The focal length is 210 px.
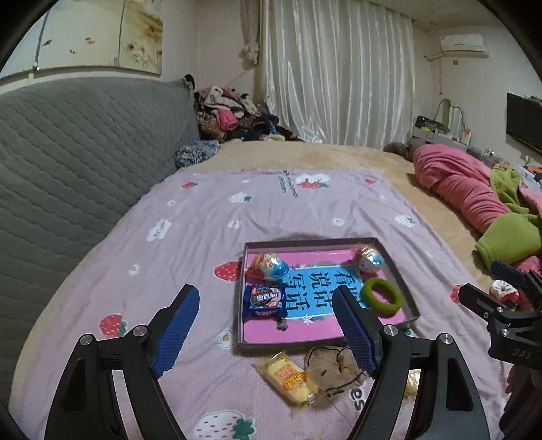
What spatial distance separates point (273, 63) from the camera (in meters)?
1.846

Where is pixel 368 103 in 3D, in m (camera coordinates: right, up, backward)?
(1.295, 1.664, -2.102)

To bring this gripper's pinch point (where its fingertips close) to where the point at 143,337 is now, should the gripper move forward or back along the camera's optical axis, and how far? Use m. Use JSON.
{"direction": "back", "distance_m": 0.063}

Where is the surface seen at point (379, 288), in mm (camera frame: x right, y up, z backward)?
(212, -108, -346)

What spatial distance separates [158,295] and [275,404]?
279mm

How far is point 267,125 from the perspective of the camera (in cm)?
173.8

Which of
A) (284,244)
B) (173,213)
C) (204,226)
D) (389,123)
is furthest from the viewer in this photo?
(389,123)

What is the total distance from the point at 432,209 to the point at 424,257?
36.0 cm

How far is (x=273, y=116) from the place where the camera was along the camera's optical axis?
196.4 cm

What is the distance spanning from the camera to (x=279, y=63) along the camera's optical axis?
182.4cm

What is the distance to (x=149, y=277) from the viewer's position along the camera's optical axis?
377 millimetres

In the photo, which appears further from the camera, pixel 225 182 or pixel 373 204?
pixel 225 182

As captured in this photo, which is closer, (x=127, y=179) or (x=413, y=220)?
(x=413, y=220)

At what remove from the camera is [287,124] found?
2201mm

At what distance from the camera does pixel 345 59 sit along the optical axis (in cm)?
178.0

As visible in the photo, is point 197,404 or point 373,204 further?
point 373,204

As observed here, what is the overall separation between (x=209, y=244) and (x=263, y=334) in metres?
0.251

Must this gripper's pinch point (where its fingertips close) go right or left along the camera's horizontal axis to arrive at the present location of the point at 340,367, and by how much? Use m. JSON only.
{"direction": "right", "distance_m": 0.088}

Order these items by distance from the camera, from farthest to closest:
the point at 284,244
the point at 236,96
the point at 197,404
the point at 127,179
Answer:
the point at 236,96
the point at 127,179
the point at 284,244
the point at 197,404

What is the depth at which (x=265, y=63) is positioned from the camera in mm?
1839

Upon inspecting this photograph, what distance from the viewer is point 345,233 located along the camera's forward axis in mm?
494

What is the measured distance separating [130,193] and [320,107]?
7.415 feet

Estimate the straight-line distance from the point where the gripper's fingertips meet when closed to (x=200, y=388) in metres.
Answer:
0.216

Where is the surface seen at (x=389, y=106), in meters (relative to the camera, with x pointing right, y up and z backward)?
(1.657, 1.714, -2.114)

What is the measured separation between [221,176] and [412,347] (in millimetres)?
845

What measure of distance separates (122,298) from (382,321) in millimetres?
481

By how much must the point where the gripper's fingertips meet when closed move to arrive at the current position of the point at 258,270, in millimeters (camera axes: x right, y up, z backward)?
(-16, -35, -240)
